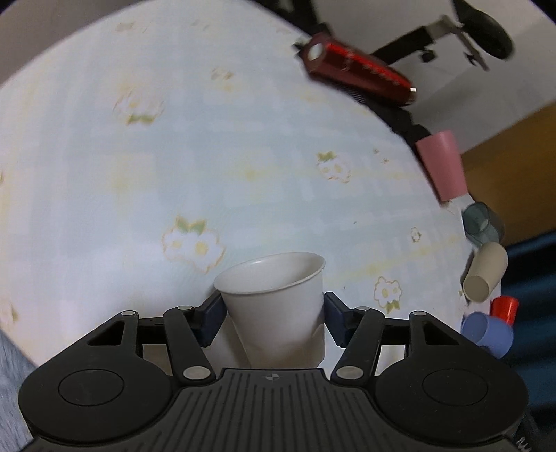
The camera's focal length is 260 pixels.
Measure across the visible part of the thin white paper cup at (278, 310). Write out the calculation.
Real size ~ 5.0 cm
Edge pixels: (227, 310), (323, 310)
Apparent size = 323 - 227 = 96 px
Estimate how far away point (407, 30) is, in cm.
64.3
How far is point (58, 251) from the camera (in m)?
0.125
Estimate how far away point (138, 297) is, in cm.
14.6
